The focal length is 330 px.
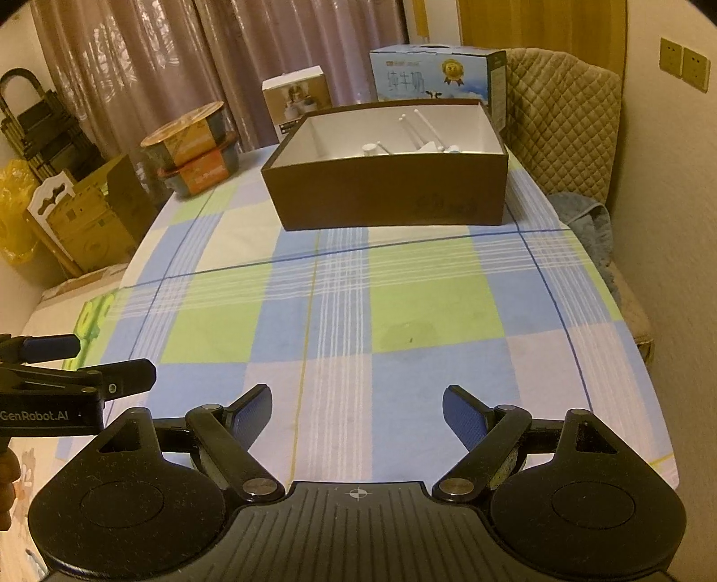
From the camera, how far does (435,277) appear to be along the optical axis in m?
0.416

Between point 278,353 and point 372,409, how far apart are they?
5.32 inches

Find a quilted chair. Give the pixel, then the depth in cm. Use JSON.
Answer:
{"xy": [559, 130], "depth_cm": 64.7}

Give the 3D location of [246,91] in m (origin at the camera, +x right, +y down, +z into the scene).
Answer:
(-0.534, -1.045, 1.295)

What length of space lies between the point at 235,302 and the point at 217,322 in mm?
38

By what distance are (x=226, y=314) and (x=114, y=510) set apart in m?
0.426

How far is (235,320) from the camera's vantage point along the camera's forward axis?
432 mm

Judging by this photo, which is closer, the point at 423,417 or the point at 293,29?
the point at 423,417

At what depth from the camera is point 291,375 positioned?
364 millimetres

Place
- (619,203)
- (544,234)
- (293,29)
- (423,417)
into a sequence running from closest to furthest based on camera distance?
(423,417) < (544,234) < (619,203) < (293,29)

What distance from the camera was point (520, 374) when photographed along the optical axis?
31.3 centimetres

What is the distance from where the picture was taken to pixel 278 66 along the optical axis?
123.1cm

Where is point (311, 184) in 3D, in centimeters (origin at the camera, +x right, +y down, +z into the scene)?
(-6.6, -17.7, 44.9)

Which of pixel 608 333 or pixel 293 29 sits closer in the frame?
pixel 608 333

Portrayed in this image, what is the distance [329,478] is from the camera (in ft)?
0.940

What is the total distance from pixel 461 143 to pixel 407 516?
66.8 centimetres

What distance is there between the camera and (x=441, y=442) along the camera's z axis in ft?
0.954

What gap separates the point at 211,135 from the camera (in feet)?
1.993
